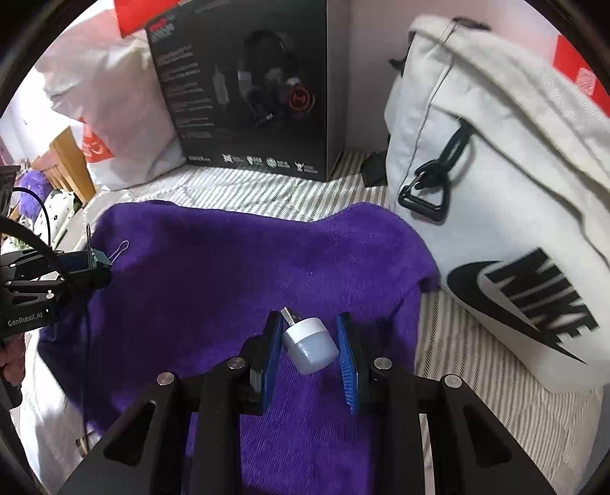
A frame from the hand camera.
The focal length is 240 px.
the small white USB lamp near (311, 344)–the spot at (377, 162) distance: 9 inches
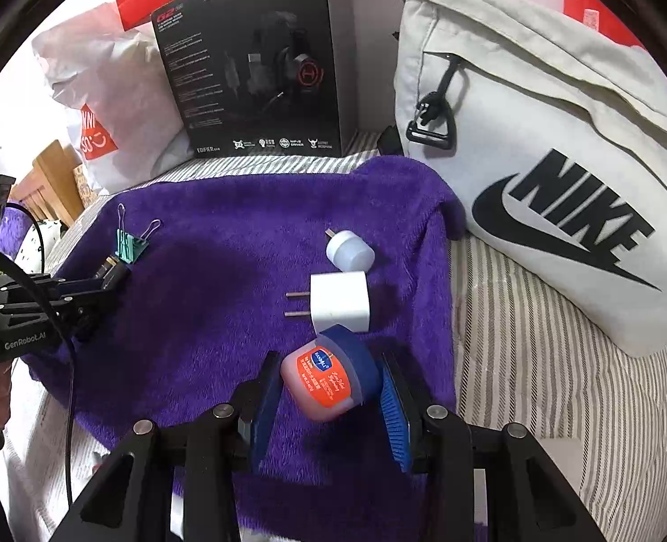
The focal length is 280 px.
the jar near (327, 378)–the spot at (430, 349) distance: 2 inches
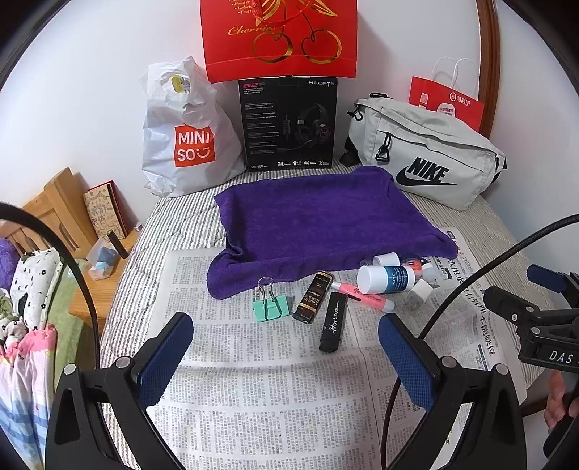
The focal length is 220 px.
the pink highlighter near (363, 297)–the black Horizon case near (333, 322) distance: 2 inches
